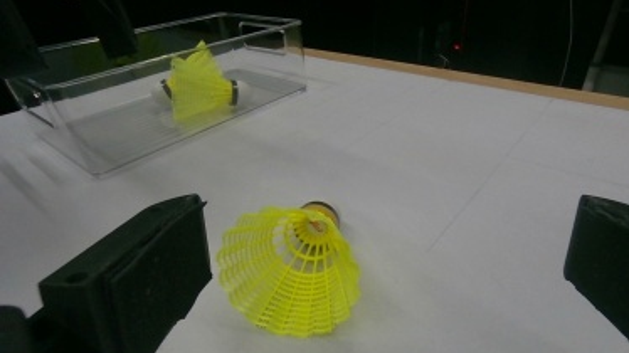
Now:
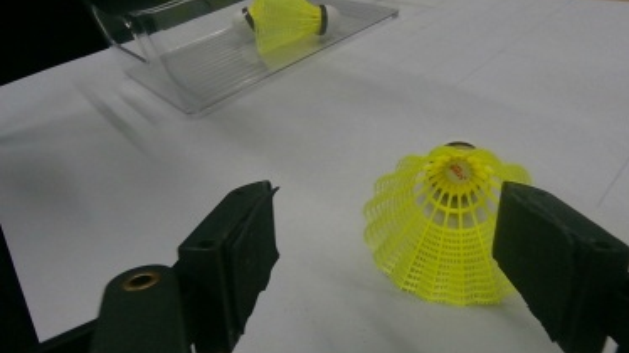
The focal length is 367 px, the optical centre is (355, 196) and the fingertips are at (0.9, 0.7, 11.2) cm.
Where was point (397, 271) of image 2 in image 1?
[252, 310]
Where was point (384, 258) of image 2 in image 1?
[240, 298]
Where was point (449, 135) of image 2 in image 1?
[325, 193]
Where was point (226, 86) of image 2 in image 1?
[137, 149]
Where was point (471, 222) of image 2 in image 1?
[322, 267]
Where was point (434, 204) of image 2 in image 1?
[294, 252]
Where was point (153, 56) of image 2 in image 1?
[60, 122]
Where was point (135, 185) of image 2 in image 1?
[25, 243]
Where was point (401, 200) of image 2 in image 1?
[259, 249]
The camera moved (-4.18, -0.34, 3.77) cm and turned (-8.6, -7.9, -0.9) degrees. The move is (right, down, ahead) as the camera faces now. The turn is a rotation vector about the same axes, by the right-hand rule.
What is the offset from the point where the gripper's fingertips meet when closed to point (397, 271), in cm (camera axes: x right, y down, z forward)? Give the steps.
In image 1: (252, 310)
Lens distortion: small
Without the rotation = (252, 310) rotated by (8.6, 7.9, 0.9) degrees = (306, 248)
Parallax in x = 306 − 397 = -91 px
Pixels from centre = 306 − 355 = -49 px
Depth = (focal length × move right − pixels from centre × move ahead) / parallax = (367 × (-4.18) − (-49) × 3.77) / (-91) = (-1534.06 − (-184.73)) / (-91) = -1349.33 / (-91) = 14.8 cm
Right of the camera = (x − centre x) × depth / focal length = (397 − 355) × 14.8 / 367 = 1.7 cm
Down from the camera = (y − centre y) × depth / focal length = (271 − 196) × 14.8 / 367 = 3.0 cm
From the fingertips = (right, down, depth) − fingertips = (1.7, 3.0, 14.8) − (0.9, 0.7, 11.2) = (0.8, 2.3, 3.6) cm
Between the fingers? no
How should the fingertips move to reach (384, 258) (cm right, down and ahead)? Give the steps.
In image 1: (240, 298)
Lens distortion: small
Without the rotation = (240, 298) rotated by (8.6, 7.9, 0.9) degrees = (295, 237)
Parallax in x = 295 − 384 = -89 px
Pixels from centre = 295 − 355 = -60 px
Depth = (focal length × move right − pixels from centre × move ahead) / parallax = (367 × (-4.18) − (-60) × 3.77) / (-89) = (-1534.06 − (-226.2)) / (-89) = -1307.86 / (-89) = 14.7 cm
Right of the camera = (x − centre x) × depth / focal length = (384 − 355) × 14.7 / 367 = 1.2 cm
Down from the camera = (y − centre y) × depth / focal length = (258 − 196) × 14.7 / 367 = 2.5 cm
From the fingertips = (right, down, depth) − fingertips = (1.2, 2.5, 14.7) − (0.9, 0.7, 11.2) = (0.3, 1.8, 3.5) cm
Between the fingers? no
